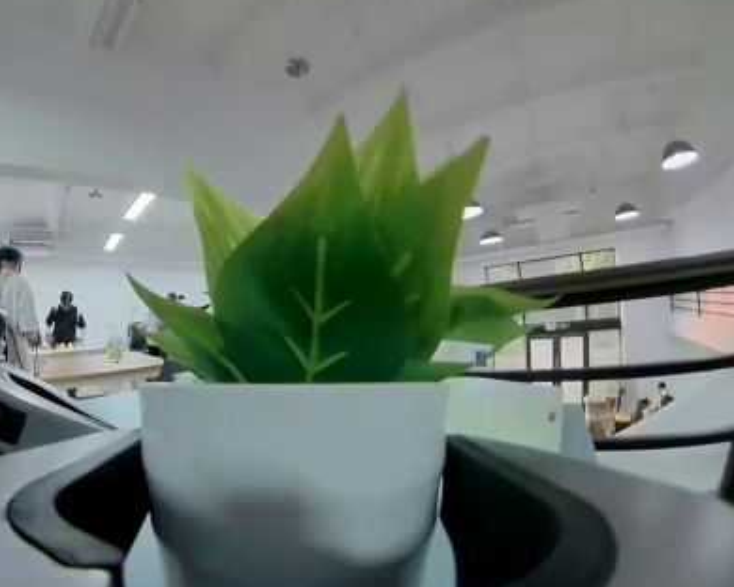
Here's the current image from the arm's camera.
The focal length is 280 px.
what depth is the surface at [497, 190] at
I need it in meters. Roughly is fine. 5.8
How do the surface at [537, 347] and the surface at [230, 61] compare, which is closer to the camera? surface at [230, 61]
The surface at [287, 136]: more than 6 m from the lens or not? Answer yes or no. no
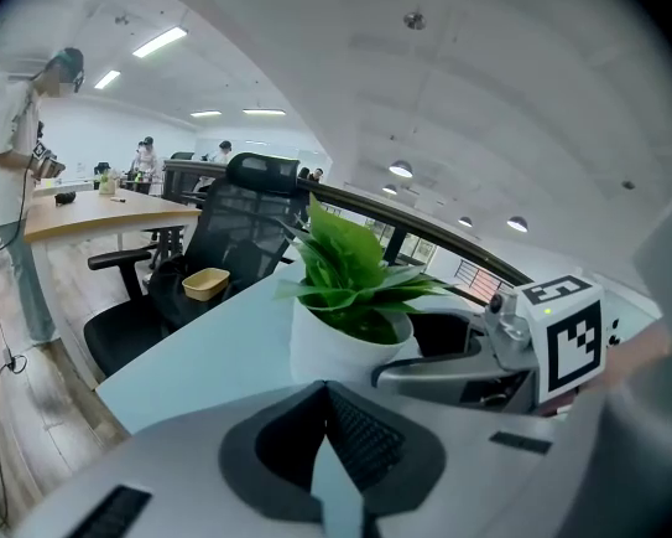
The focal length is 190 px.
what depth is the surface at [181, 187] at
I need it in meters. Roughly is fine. 1.0
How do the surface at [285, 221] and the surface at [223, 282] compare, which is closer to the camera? surface at [223, 282]
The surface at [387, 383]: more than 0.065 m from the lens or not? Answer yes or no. yes
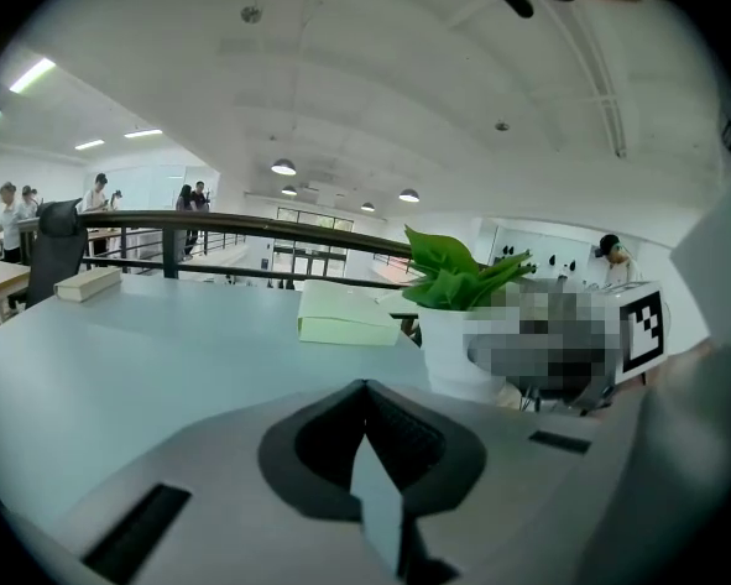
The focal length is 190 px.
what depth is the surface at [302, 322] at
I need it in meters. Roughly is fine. 0.4
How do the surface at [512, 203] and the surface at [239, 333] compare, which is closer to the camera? surface at [239, 333]
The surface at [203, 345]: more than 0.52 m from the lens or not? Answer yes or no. no
